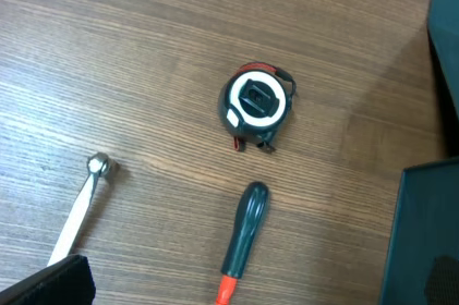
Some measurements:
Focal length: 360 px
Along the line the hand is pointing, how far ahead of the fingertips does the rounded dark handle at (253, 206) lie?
Roughly 15.8 centimetres
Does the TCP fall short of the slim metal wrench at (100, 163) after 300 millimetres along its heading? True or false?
False
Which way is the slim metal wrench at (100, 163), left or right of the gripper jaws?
Left
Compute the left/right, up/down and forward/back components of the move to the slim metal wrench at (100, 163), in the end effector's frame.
Left 11.1 centimetres, down 4.6 centimetres and forward 14.3 centimetres
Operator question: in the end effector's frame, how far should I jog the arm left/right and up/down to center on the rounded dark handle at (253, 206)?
Left 0.6 centimetres and down 9.1 centimetres
